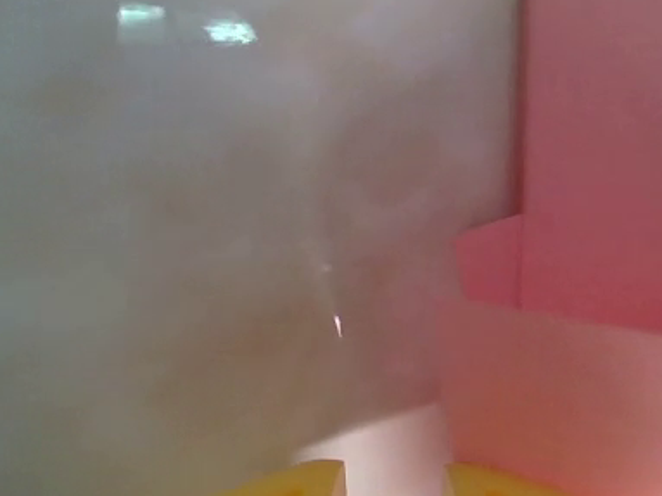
Measured from the camera, pixel (163, 57) is 7.4cm away.
The distance from the camera to pixel (33, 464) is 8.4cm.
The range from the camera to pixel (360, 218) is 9.2cm.
In camera coordinates, pixel (116, 127) has a depth of 7.5cm.
The distance between the lens and pixel (229, 156) is 8.1cm.
Pixel (33, 464) lies at a distance from pixel (229, 156) of about 4.4cm.
In camera coordinates, pixel (59, 175) has a depth of 7.4cm.
